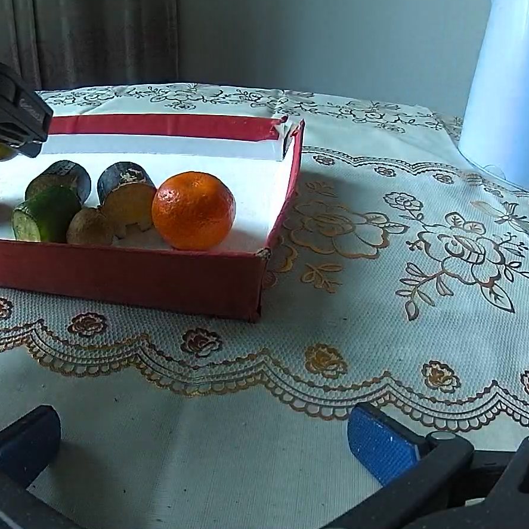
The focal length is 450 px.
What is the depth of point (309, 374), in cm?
17.4
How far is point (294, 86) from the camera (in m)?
1.077
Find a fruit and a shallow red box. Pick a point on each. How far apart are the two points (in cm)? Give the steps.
Fruit: pixel (194, 208), depth ≈ 21.8 cm
Shallow red box: pixel (220, 284), depth ≈ 18.4 cm
Difference in the image plane ≈ 4.1 cm
Depth difference = 21.8 − 18.4 = 3.4 cm
Total distance = √(difference in the image plane² + depth difference²) = √(4.1² + 3.4²) = 5.3 cm
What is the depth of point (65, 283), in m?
0.202
